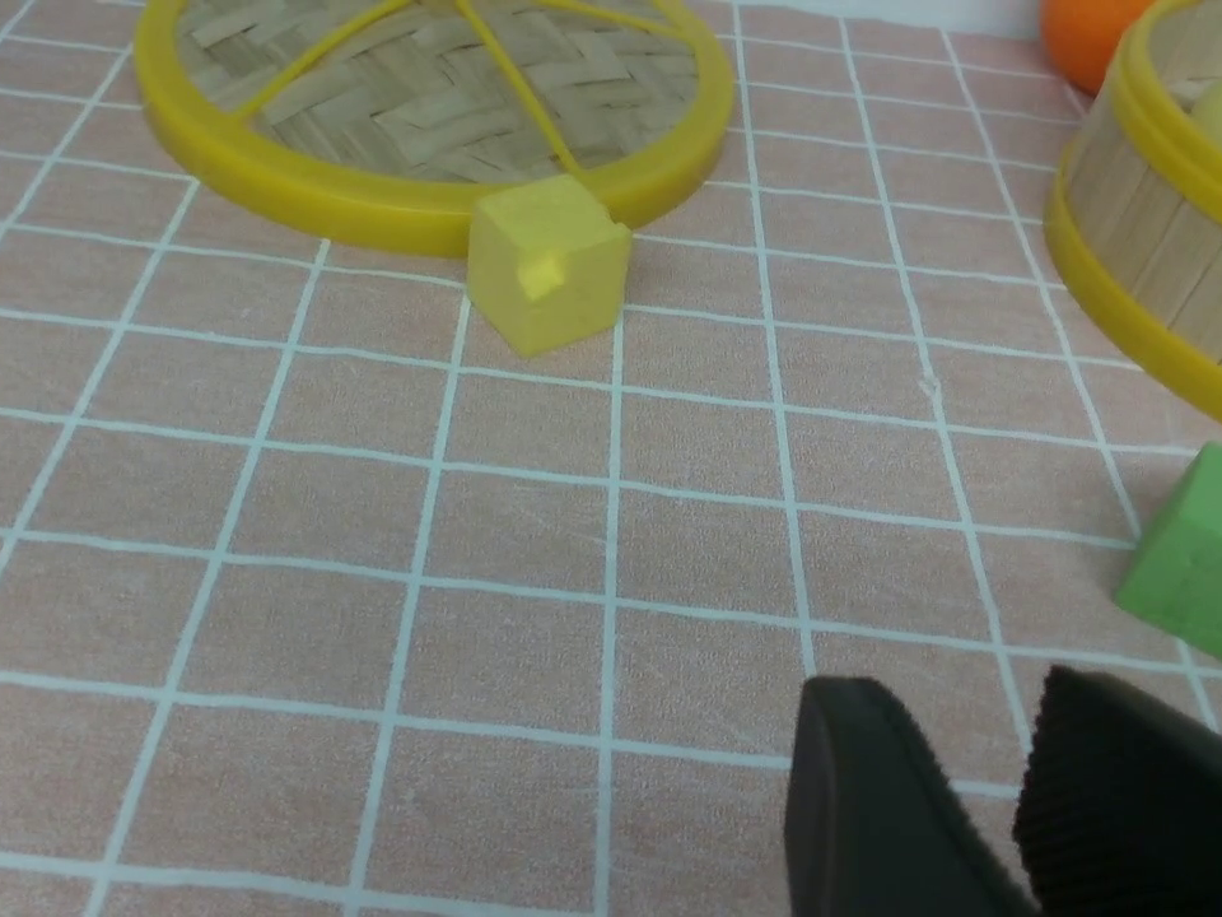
With the gripper fingers opening to 3.7 in, is the yellow cube at (549,250) too wide to fit between them? Format: JSON Answer: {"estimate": false}
In image coordinates, must the yellow cube at (549,250) move up or down to reach the woven lid? Format: JSON Answer: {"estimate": "up"}
